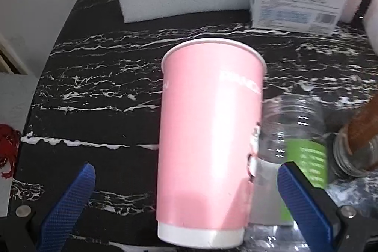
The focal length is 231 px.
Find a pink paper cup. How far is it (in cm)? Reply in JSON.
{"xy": [210, 138], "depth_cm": 13.9}
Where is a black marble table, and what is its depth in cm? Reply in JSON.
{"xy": [101, 75], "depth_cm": 26.4}
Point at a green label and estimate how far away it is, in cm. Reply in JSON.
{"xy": [310, 158], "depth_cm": 13.6}
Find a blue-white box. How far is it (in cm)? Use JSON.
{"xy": [297, 2], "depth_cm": 24.2}
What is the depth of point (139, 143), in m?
0.215
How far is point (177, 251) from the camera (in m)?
0.159
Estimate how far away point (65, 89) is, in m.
0.258
